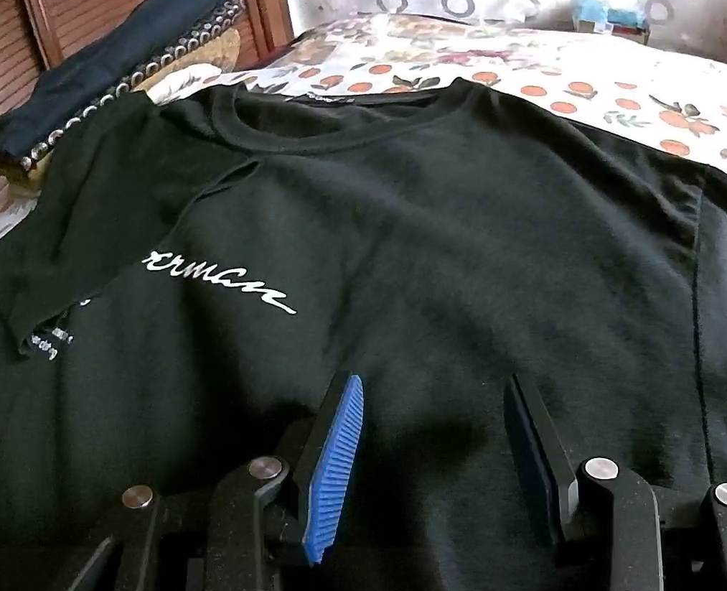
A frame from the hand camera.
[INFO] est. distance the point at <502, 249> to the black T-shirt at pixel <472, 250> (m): 0.012
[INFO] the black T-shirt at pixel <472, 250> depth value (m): 0.177
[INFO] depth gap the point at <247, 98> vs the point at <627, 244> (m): 0.162
